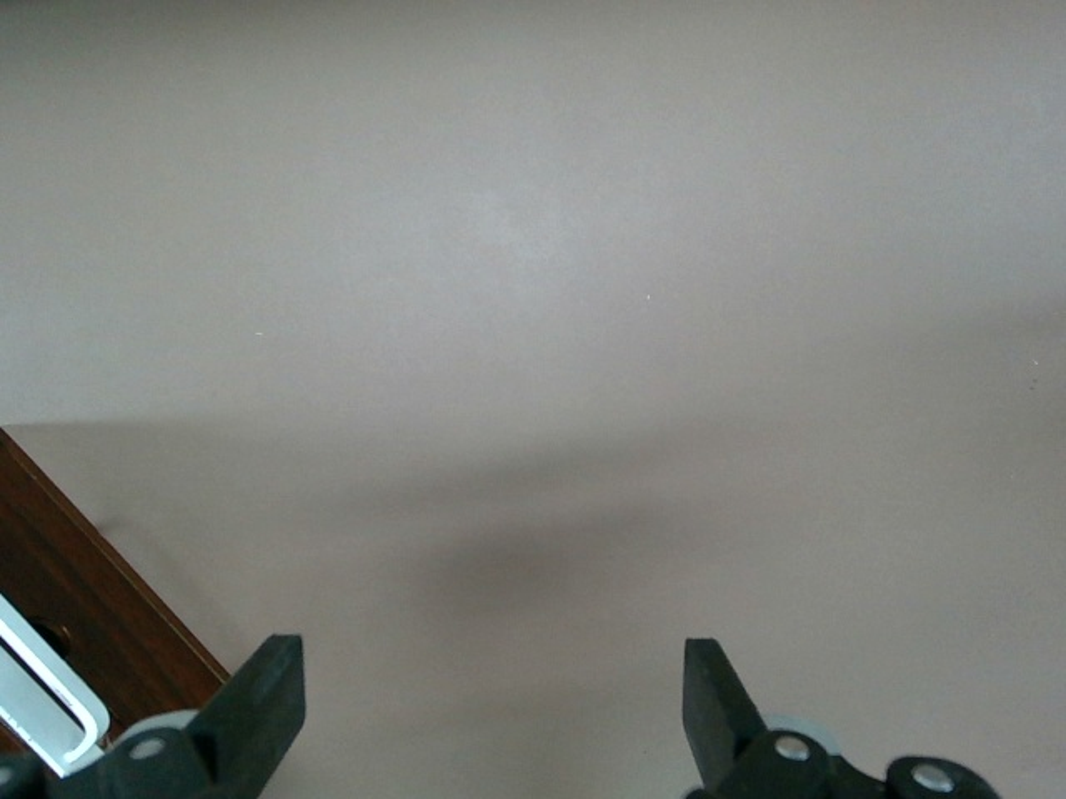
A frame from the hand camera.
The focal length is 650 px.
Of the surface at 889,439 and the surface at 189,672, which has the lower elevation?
the surface at 889,439
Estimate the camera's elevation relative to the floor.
55.1 cm
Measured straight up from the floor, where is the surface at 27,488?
2.8 cm
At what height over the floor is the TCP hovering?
39.9 cm
